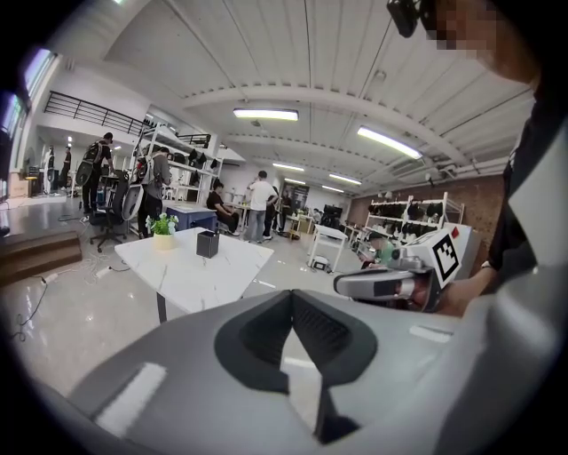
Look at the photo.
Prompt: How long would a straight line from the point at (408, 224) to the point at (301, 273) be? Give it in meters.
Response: about 2.49 metres

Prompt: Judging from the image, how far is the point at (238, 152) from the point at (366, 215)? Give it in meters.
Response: about 5.28 metres

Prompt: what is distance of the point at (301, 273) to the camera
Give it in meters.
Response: about 2.27 metres

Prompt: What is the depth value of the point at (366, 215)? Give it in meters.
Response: about 4.49 metres

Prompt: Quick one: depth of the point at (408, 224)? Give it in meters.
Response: about 2.26 metres

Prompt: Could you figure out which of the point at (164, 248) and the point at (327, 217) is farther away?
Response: the point at (327, 217)

